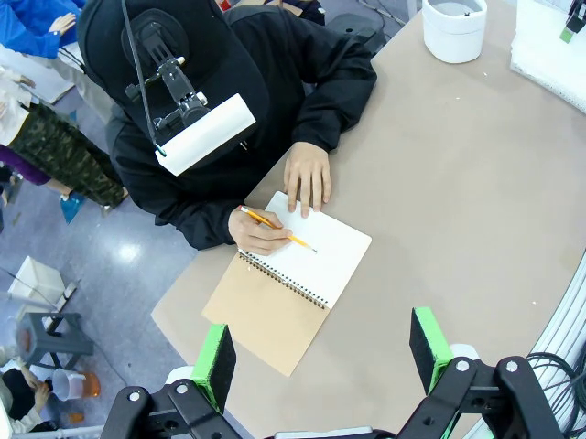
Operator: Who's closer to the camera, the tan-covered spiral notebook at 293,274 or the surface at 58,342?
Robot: Pretty sure it's the tan-covered spiral notebook at 293,274.
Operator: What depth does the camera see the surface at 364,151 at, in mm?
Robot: Maybe 619 millimeters.
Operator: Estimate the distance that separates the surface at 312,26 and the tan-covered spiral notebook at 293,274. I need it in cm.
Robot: Close to 47.3 centimeters.
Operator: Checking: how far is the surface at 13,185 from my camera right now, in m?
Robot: About 2.638 meters.
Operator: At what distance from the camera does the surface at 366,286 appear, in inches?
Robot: Around 21.3 inches.
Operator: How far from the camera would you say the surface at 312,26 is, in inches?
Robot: It's 22.2 inches away.
